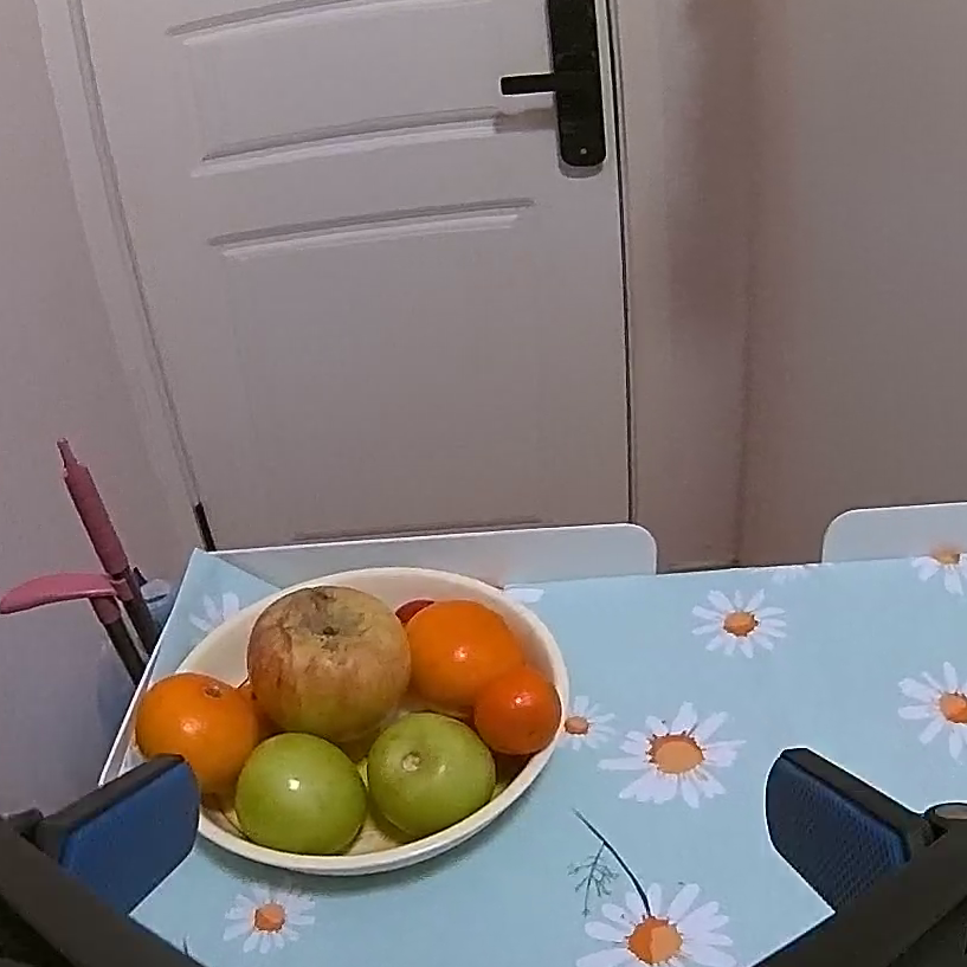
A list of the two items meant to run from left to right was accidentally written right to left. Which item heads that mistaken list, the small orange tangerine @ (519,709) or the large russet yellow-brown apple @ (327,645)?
the small orange tangerine

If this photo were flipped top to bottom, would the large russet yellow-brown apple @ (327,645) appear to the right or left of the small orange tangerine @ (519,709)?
left

